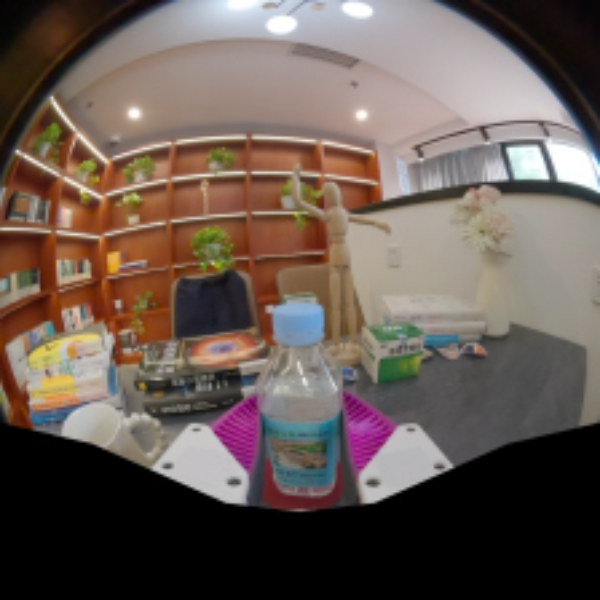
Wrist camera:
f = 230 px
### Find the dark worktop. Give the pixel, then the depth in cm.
(470,389), 26.0 centimeters

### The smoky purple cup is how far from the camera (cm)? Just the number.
not in view

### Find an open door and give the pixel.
open door not found

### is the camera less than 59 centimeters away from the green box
yes

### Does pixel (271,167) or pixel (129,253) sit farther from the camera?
pixel (271,167)

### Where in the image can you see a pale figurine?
(336,223)

